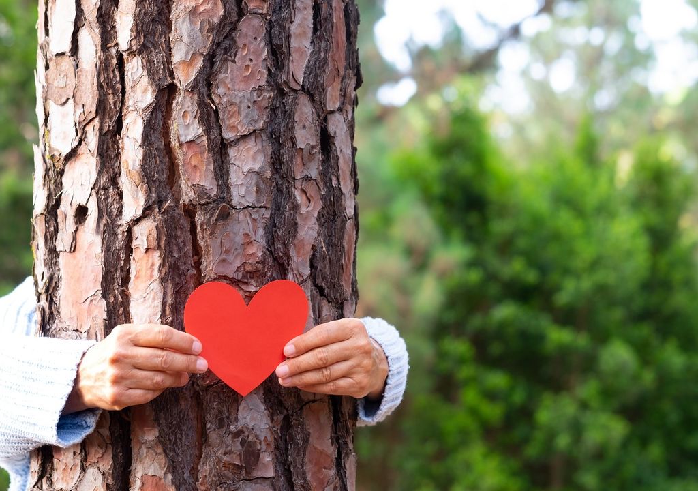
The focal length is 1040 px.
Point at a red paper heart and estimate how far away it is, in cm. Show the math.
Position in the image: (245, 329)
Edge pixels: (201, 341), (307, 311)
Size in pixels = sqrt((307 - 201)**2 + (341 - 311)**2) = 110 px
Physical size ~ 12.3 cm
Depth = focal length * physical size / size in pixels = 1040 * 12.3 / 110 = 116.3 cm
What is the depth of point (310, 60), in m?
1.24
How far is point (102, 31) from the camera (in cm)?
119.2
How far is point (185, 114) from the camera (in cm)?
117.0
